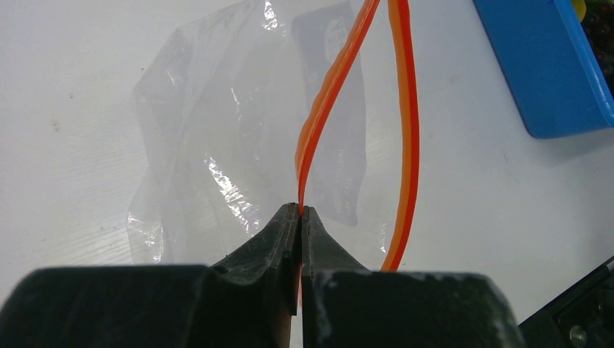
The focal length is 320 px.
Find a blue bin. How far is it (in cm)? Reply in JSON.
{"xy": [553, 74], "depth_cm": 41.7}
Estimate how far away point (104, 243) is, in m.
0.309
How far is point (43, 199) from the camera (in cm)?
30.2
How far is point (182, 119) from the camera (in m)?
0.351
